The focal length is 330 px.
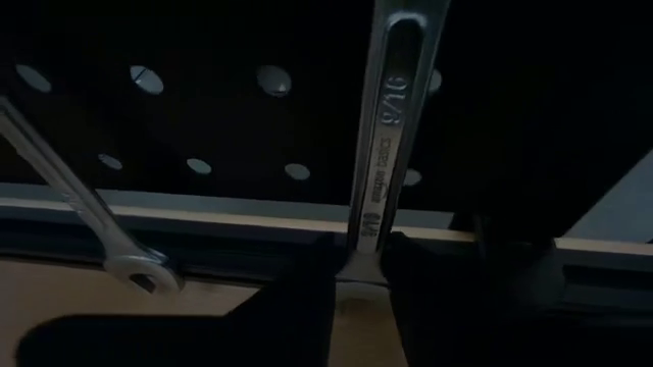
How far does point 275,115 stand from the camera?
80 millimetres

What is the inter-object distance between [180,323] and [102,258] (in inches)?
5.06

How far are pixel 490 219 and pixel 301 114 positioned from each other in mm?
69

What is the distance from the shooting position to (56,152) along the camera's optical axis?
0.09 metres

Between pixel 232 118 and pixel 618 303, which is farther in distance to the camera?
pixel 618 303

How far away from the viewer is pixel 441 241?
0.12m

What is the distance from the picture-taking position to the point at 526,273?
109 mm

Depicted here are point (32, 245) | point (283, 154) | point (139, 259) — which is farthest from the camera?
point (32, 245)

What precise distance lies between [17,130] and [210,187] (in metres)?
0.05

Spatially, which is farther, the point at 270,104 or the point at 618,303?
the point at 618,303

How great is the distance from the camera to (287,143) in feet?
0.29

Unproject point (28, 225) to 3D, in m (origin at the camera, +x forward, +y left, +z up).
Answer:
(0.144, 0.131, -0.018)

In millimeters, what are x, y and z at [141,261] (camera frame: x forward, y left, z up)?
(118, 67, -27)

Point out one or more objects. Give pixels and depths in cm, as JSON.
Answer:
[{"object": "silver wrench", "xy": [383, 143], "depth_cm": 6.8}]

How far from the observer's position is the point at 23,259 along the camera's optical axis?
152 mm

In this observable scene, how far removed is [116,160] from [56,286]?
0.276 ft

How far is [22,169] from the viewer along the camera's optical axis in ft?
0.40

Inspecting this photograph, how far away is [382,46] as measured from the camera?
0.177 ft
